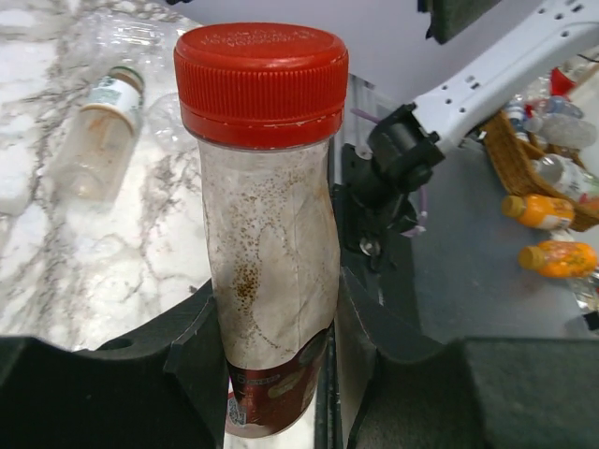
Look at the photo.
Query: Measure the width of the red cap from the image. I need it in mm. Leave out the unit.
Result: 37
